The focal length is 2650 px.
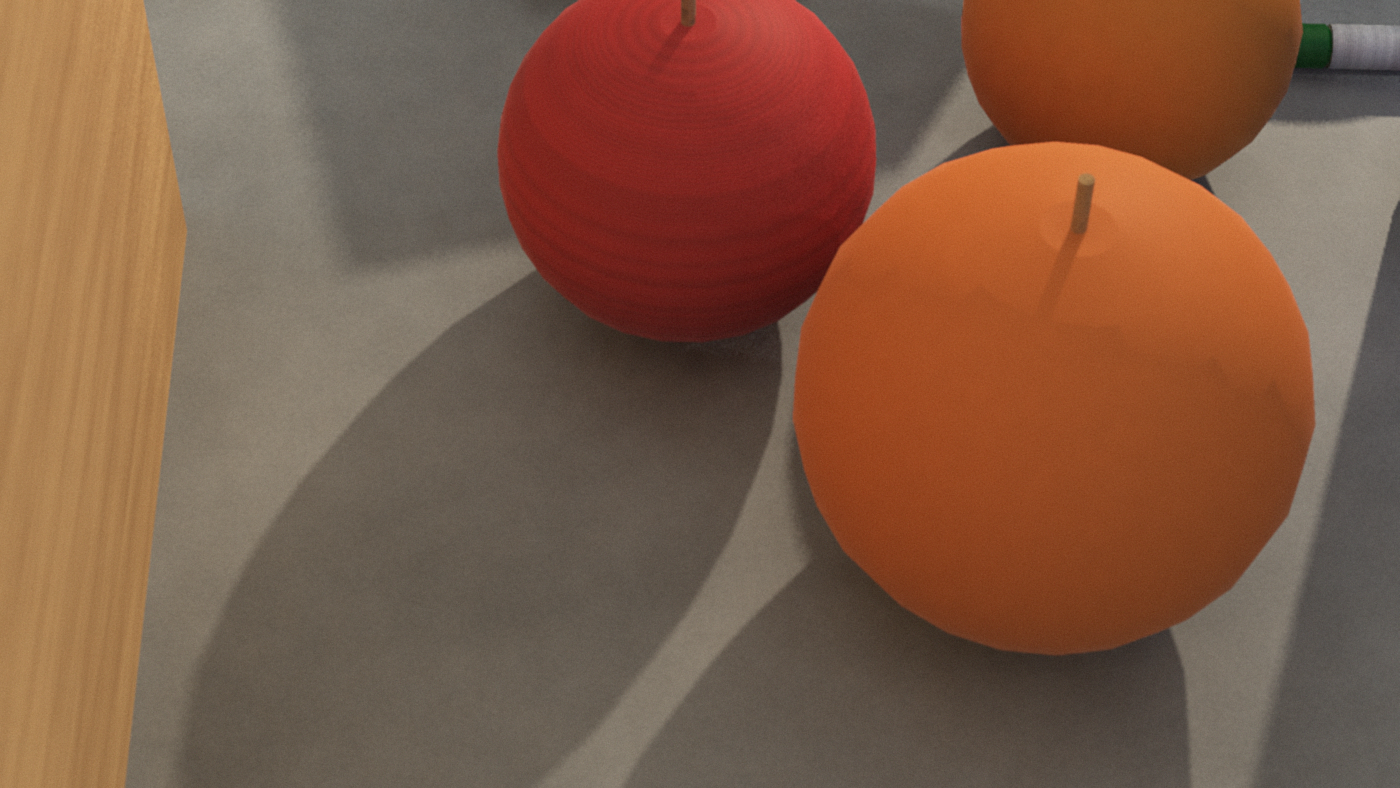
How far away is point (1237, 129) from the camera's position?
1.591 ft

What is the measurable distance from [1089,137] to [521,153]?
0.345 ft

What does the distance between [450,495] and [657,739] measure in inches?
2.46

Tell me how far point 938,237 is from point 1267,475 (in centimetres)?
6.1

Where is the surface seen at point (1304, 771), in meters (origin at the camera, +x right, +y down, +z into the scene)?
(0.097, 0.060, 0.425)

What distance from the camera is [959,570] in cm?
40.0

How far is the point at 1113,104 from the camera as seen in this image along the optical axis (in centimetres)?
47.6

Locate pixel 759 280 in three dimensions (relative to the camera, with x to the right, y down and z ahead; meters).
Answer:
(0.010, -0.019, 0.452)

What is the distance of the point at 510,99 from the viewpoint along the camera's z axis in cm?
46.4

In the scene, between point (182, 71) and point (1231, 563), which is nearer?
point (1231, 563)

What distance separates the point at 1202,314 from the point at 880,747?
0.089 m

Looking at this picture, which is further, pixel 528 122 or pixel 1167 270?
pixel 528 122

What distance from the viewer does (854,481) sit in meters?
0.405

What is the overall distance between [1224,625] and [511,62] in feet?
0.619

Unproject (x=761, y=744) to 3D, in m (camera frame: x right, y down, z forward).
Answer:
(0.010, 0.056, 0.427)

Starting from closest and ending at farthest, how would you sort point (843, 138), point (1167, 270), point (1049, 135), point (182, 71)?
point (1167, 270)
point (843, 138)
point (1049, 135)
point (182, 71)

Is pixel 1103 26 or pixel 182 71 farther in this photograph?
pixel 182 71

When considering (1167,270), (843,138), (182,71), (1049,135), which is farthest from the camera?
(182,71)

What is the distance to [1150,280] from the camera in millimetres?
393

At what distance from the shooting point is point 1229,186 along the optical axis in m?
0.514

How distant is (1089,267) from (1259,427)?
0.116 ft

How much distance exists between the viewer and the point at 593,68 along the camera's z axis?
44.8 cm

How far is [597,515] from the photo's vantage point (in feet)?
1.504
